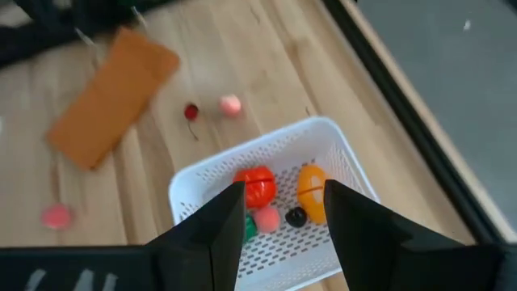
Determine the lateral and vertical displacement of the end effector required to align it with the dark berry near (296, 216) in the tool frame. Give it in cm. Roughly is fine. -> 3cm right, then 14cm down
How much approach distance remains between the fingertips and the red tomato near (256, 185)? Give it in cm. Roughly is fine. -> 17cm
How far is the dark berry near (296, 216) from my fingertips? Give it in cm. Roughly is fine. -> 22cm
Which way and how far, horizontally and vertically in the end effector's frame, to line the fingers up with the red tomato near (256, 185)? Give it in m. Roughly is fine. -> 0.02m left, then 0.09m down
